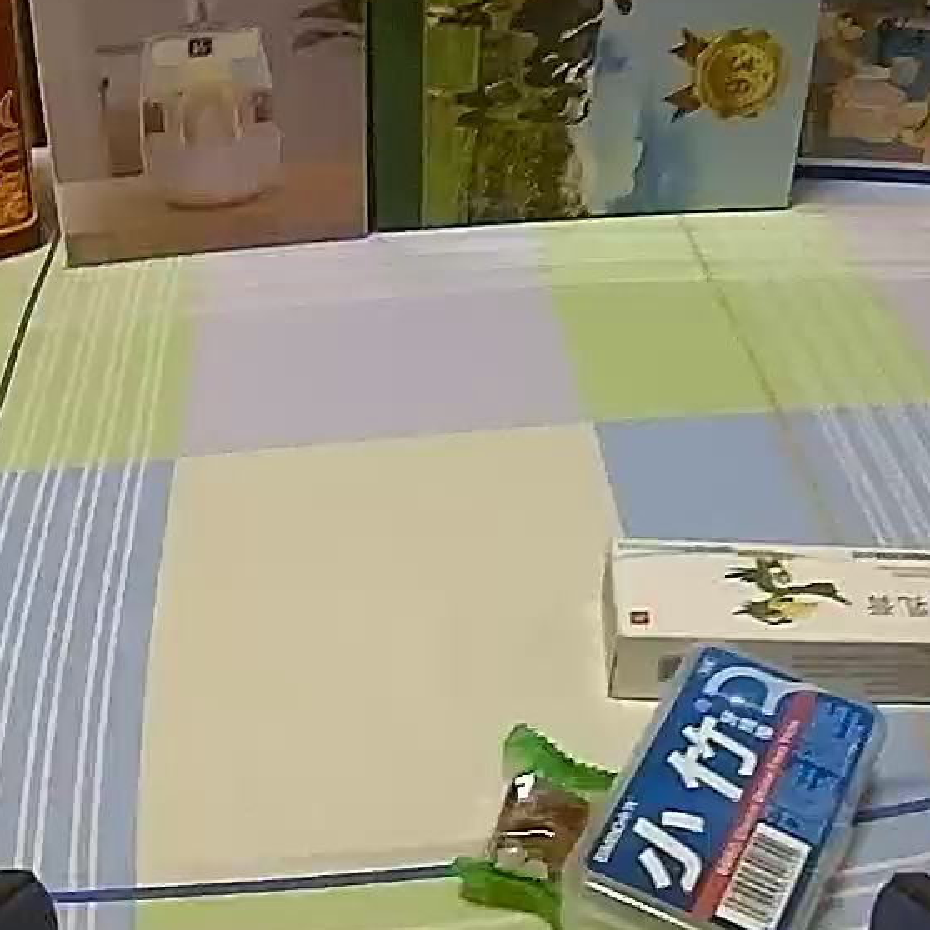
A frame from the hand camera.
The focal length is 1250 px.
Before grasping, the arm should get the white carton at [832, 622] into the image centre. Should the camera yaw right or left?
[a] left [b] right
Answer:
b
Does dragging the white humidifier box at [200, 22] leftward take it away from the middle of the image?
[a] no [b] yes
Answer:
b
